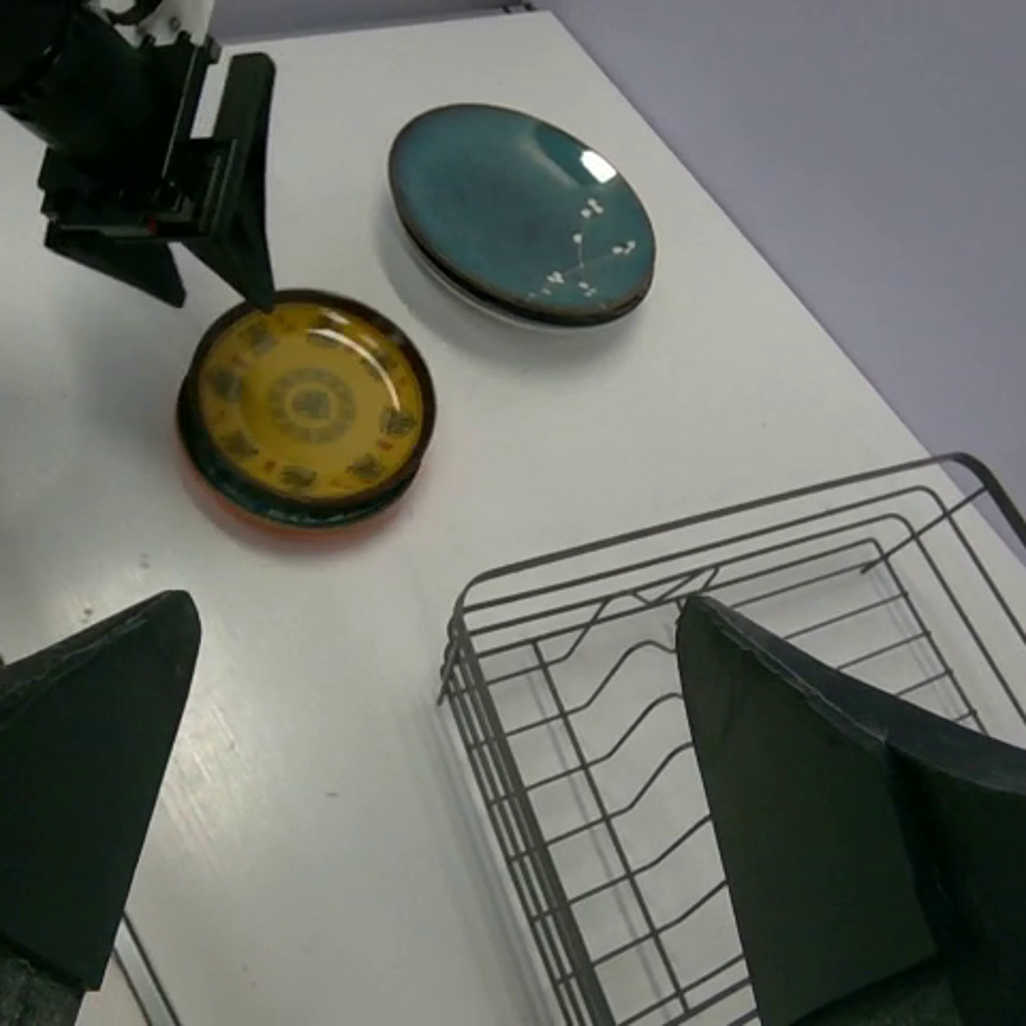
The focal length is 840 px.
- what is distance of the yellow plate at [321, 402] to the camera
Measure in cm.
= 52.5
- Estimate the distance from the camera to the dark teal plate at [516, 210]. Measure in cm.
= 64.7
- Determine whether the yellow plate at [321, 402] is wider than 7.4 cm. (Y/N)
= Y
